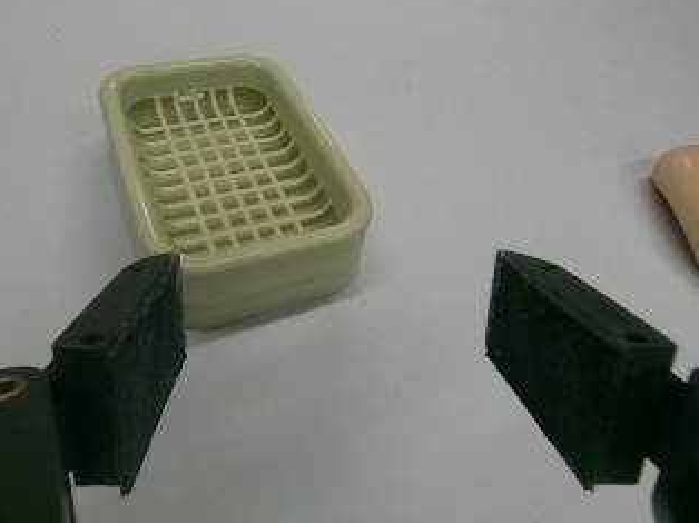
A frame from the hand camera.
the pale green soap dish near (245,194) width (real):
9 cm
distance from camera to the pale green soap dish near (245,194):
20 cm
